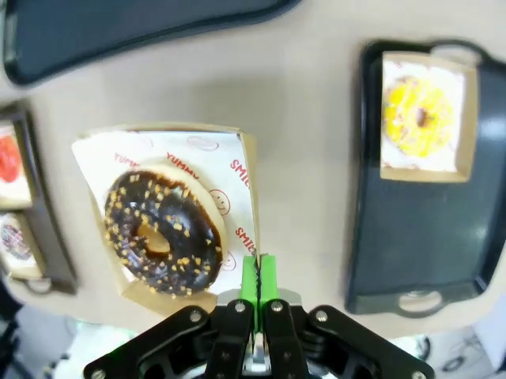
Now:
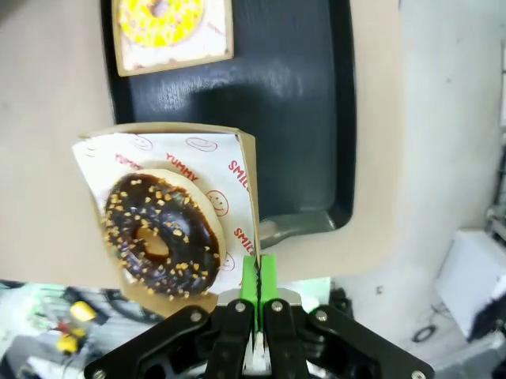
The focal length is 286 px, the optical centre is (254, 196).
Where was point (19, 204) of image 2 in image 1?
hidden
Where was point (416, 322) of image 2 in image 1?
[448, 353]
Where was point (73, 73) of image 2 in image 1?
[299, 152]
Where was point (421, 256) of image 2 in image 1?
hidden
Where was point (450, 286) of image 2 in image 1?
[485, 321]
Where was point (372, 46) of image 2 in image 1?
out of view
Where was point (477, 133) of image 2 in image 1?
out of view
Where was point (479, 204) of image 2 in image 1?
out of view
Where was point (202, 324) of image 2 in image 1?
on the gripper
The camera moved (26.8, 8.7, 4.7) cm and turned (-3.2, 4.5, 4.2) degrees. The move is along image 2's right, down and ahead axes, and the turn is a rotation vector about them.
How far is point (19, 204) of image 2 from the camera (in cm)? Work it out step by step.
Same point in image 1: hidden, so can't triangulate
Depth by eye: about 38.5 cm
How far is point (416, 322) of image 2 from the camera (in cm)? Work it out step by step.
Same point in image 1: (448, 353)
Lens distortion: too large to triangulate
Depth by eye: about 185.2 cm
